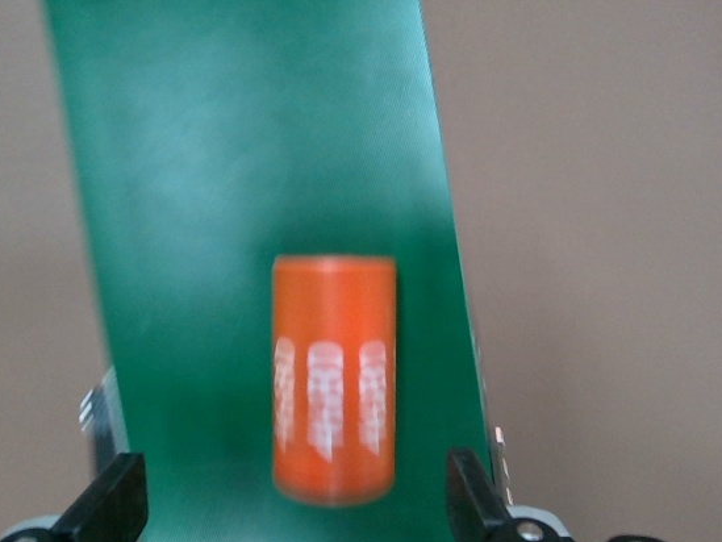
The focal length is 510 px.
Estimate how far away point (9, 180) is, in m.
0.27
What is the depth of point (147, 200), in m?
0.20
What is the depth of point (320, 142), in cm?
20.3
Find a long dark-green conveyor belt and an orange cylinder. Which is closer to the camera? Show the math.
Long dark-green conveyor belt: at (246, 86), depth ≈ 20.1 cm
Orange cylinder: at (334, 301), depth ≈ 18.1 cm
Depths: 18.1 < 20.1
Closer to the camera: orange cylinder
